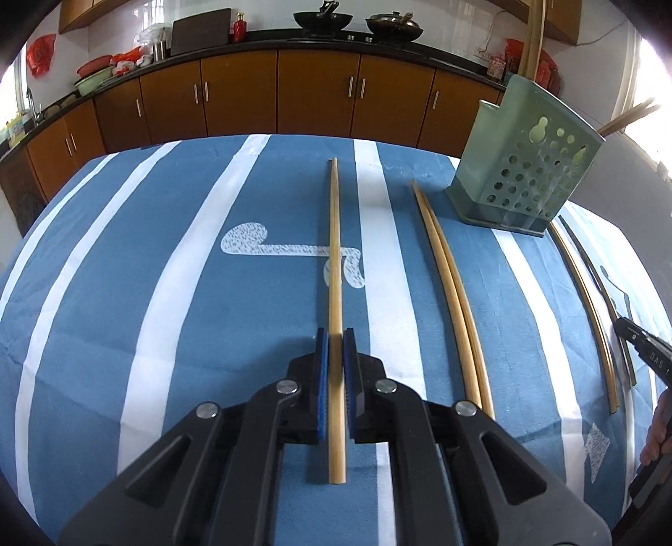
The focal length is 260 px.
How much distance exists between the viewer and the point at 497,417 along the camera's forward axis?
0.11 metres

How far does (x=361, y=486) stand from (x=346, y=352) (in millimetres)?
68

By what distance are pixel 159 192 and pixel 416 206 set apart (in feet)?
0.83

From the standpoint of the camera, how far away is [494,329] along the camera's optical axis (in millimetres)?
148

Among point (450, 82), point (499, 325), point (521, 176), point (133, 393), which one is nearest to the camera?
point (133, 393)

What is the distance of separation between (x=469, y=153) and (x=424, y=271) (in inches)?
5.08

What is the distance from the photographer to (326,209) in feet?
0.67

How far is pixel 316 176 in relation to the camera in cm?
23.6

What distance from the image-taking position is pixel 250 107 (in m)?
1.05

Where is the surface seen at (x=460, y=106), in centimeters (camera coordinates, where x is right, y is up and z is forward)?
(68.4, 91.9, 107.3)

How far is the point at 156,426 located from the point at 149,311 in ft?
0.24

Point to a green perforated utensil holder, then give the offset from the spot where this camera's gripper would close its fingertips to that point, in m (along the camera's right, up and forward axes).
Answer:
[521, 168], offset (0.161, 0.126, 0.036)

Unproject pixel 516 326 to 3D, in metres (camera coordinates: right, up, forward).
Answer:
(0.131, -0.038, 0.151)

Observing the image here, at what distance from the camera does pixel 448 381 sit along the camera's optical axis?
125 mm

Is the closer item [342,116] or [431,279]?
[431,279]

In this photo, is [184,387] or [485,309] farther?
[485,309]

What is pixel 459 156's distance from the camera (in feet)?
4.36

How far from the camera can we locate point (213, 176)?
22.5 cm
